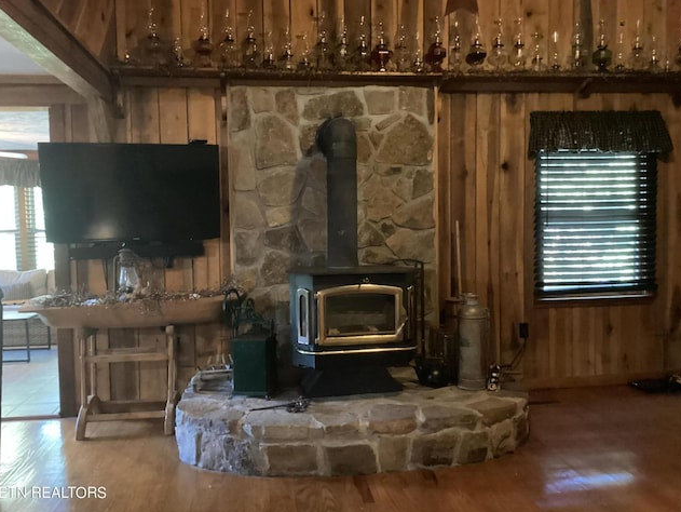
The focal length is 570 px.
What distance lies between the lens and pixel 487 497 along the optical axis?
8.44 feet

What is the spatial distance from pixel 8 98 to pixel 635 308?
15.3 ft

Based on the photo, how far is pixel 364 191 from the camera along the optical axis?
12.1ft

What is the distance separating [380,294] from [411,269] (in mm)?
238

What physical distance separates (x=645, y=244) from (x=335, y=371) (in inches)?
105

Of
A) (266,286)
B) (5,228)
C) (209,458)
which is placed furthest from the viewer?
(5,228)

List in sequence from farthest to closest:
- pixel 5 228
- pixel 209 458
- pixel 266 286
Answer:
pixel 5 228
pixel 266 286
pixel 209 458

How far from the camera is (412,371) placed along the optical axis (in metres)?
3.60

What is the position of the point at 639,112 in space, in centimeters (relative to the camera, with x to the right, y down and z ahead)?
(219, -105, 414)

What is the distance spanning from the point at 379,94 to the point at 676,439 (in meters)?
2.70

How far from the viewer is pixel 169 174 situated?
3.60m

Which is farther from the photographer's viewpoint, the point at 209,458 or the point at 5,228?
the point at 5,228

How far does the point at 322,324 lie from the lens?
3.06 meters

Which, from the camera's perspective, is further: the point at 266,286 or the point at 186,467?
the point at 266,286

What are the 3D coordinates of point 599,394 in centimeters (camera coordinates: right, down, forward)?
(184, 98, 401)

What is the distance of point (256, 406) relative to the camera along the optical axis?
2999 millimetres

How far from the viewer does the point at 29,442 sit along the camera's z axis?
327 cm

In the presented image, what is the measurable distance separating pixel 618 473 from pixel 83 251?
3343 mm

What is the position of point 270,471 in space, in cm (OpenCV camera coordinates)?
(-35, 107, 280)

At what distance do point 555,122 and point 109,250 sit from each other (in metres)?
3.19

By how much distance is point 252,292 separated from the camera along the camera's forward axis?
362 centimetres

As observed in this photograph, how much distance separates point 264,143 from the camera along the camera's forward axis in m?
3.60

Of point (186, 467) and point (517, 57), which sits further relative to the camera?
point (517, 57)
